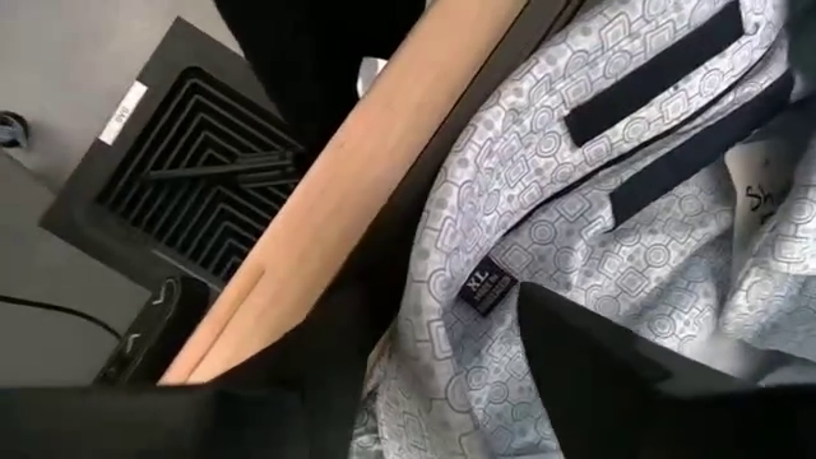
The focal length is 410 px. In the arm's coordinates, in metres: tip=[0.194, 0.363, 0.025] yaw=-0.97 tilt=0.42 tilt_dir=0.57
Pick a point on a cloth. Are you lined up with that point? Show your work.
Cloth: pixel (457, 408)
Spot straight below the gripper: (449, 305)
Error right in the image ≈ -0.001 m
Error up in the image ≈ -0.020 m
Image right, in the arm's axes = (cos(yaw), sin(yaw)) = (cos(-0.97), sin(-0.97)) = (0.565, -0.825)
Image up, in the arm's axes = (-sin(yaw), cos(yaw)) = (0.825, 0.565)
Move = error right * image right + error up * image up = -0.001 * (0.565, -0.825) + (-0.020) * (0.825, 0.565) = (-0.017, -0.010) m
New position = tip + move = (0.194, 0.363) + (-0.017, -0.010) = (0.177, 0.353) m
Distance to move = sqrt((-0.017)^2 + (-0.010)^2) = 0.01972 m
Lined up (within 0.02 m)? 0.01972 < 0.02, so yes
